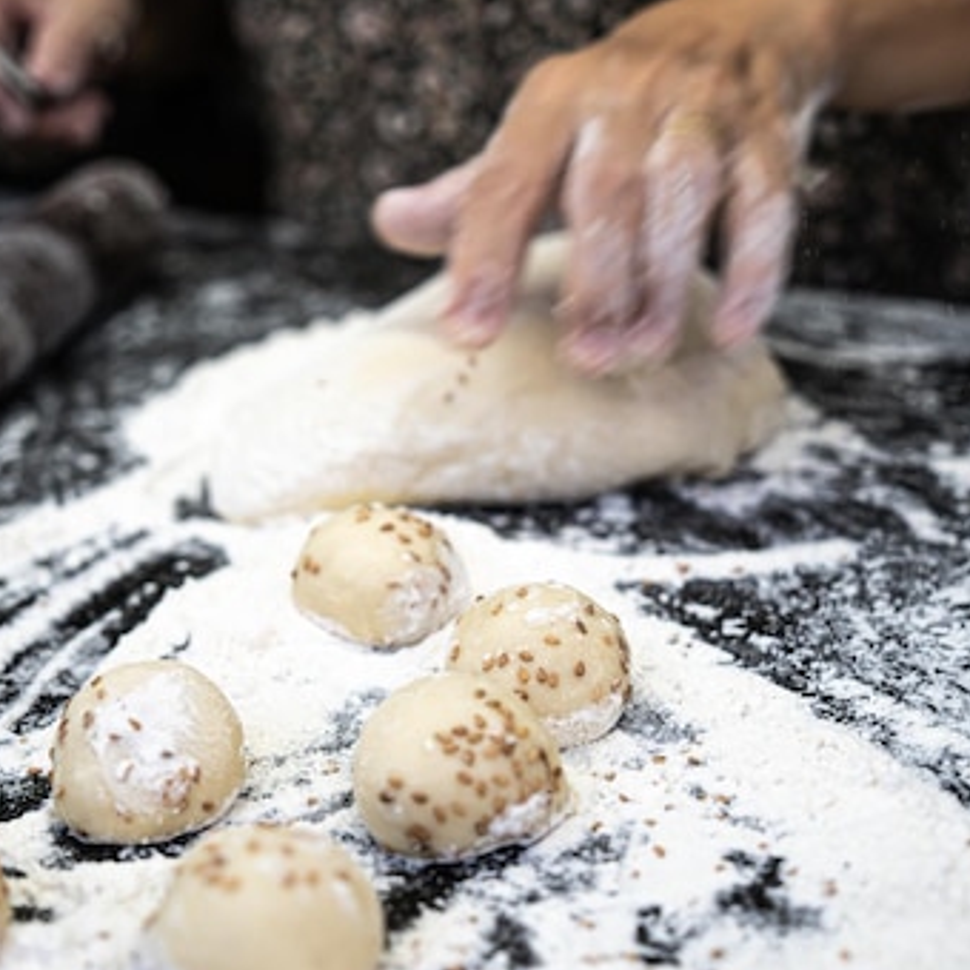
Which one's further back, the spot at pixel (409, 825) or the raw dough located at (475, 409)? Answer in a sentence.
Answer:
Looking at the spot at pixel (409, 825) and the raw dough located at (475, 409), the one further back is the raw dough located at (475, 409).
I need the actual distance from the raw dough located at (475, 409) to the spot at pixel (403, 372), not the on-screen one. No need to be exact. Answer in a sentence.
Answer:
The distance separating the raw dough located at (475, 409) and the spot at pixel (403, 372) is roughly 3 centimeters.
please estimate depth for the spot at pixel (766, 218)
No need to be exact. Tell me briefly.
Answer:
The spot at pixel (766, 218) sits 74 centimeters from the camera.
